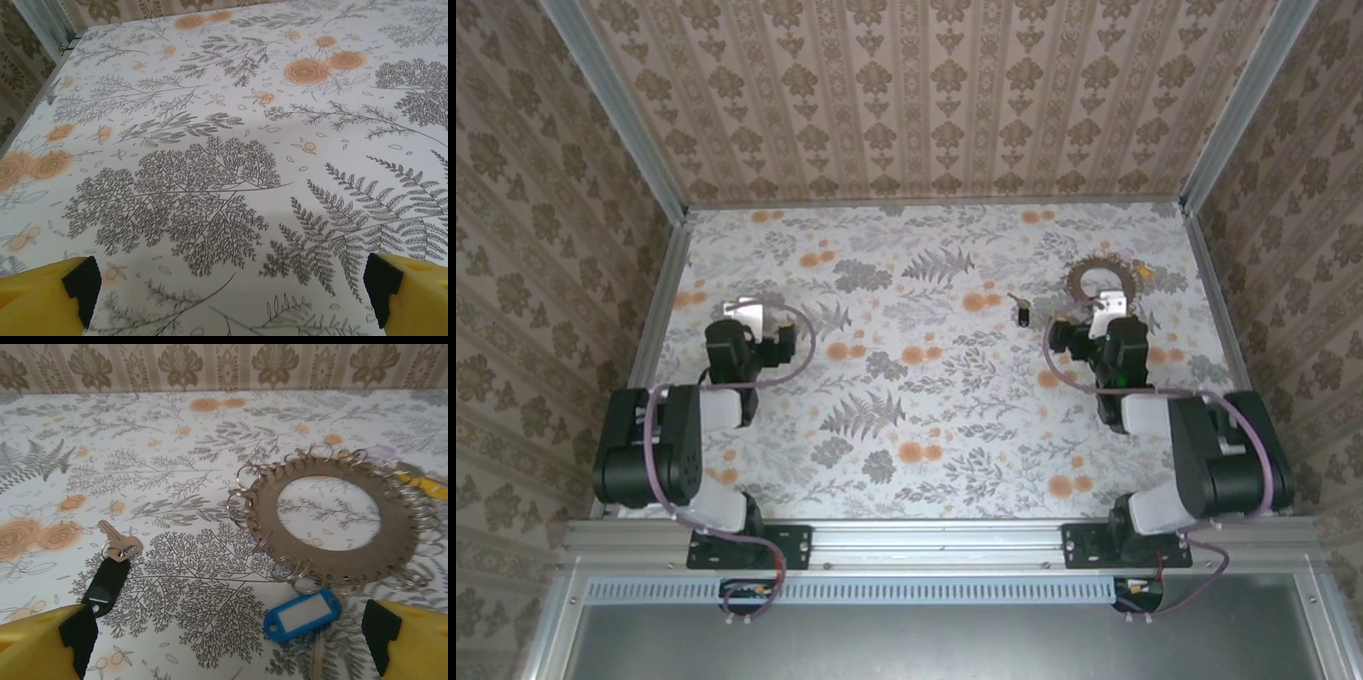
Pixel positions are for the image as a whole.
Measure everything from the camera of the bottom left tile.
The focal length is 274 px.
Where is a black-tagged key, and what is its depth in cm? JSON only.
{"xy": [119, 543], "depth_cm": 21.9}
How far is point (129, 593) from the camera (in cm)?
19.1
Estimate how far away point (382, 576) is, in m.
0.19
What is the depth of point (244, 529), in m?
0.23
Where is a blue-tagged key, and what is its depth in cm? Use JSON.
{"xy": [302, 614], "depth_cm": 16.8}
